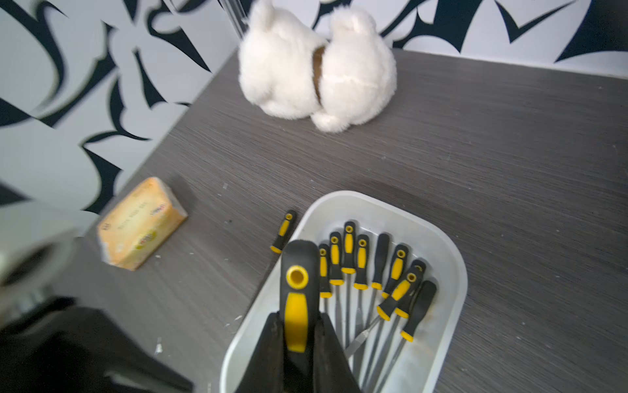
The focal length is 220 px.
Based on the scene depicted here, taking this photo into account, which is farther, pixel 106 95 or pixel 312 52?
pixel 106 95

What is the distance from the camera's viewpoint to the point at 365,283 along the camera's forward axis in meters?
0.253

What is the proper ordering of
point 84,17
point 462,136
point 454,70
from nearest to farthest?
point 462,136
point 454,70
point 84,17

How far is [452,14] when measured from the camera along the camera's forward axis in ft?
1.145

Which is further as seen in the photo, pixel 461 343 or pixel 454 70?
pixel 454 70

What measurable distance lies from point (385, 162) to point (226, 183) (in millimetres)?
276

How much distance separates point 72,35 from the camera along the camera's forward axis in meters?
0.392

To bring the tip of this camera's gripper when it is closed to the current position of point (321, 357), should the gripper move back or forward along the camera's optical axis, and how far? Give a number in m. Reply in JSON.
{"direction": "back", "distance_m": 0.026}

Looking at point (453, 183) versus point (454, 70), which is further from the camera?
point (454, 70)

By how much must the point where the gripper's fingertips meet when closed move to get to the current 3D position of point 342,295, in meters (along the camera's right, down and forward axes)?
(0.049, 0.061, 0.175)

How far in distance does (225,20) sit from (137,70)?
26.1 centimetres

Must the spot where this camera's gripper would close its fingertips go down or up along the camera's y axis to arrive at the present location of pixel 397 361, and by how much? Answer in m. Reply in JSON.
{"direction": "down", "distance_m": 0.107}

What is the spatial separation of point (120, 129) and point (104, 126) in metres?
0.028

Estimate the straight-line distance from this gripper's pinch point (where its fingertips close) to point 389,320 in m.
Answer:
0.180

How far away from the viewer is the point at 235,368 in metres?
0.218

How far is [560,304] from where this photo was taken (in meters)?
0.215

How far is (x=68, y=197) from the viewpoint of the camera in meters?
0.474

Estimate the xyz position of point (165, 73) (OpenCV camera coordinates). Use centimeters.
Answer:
(-32.7, -27.9, 52.5)

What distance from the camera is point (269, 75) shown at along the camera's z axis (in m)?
0.318

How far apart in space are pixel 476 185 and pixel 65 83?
69.8 cm

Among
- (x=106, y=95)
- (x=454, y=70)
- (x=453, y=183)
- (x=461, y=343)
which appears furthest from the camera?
(x=106, y=95)

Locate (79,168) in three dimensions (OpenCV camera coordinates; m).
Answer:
(-0.476, -0.059, 0.471)

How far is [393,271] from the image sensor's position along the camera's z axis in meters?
0.253

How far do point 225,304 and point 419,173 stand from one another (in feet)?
1.066

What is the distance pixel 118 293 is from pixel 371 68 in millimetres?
520

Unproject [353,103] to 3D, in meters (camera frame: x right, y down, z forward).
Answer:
(0.071, -0.122, 0.305)

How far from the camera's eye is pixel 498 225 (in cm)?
25.6
